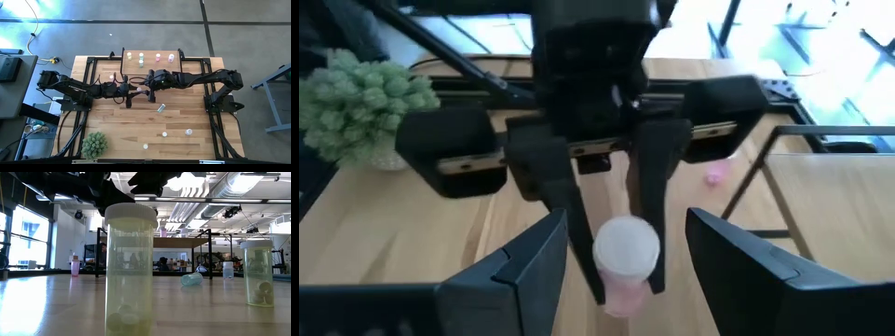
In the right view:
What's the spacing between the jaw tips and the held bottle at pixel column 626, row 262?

1 in

